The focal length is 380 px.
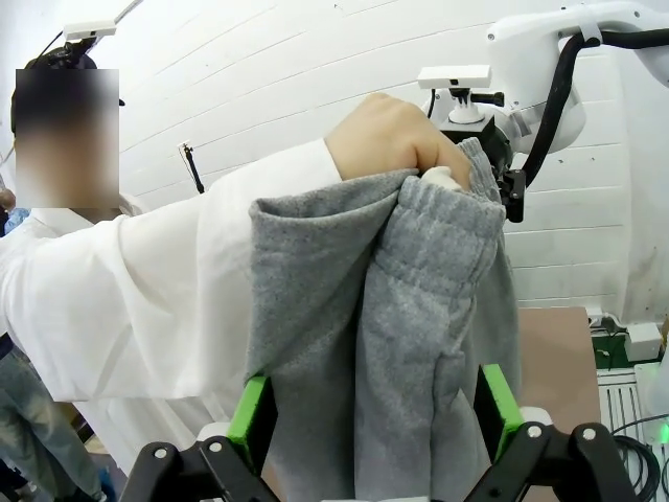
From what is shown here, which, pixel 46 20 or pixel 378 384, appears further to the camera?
pixel 46 20

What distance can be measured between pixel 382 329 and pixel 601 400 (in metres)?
0.823

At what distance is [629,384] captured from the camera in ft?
2.077

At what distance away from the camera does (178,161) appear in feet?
7.809

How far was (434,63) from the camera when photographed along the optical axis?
5.022ft

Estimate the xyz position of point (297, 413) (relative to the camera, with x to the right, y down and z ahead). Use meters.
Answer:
(-0.014, 0.063, 0.141)

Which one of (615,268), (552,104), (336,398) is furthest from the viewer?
(615,268)

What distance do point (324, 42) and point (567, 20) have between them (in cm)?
159.9

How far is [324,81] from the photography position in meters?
1.775

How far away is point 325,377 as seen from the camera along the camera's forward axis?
14.0 centimetres

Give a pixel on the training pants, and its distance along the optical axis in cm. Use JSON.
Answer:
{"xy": [418, 335], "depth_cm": 12.6}

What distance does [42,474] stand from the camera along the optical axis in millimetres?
1302

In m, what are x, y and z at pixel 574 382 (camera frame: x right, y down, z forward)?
(0.452, 0.238, 0.576)

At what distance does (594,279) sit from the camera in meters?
1.593

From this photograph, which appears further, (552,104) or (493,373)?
(552,104)

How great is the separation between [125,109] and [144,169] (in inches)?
19.35

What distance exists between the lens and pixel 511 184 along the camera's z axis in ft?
1.049

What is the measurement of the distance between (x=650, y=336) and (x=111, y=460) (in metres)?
2.923
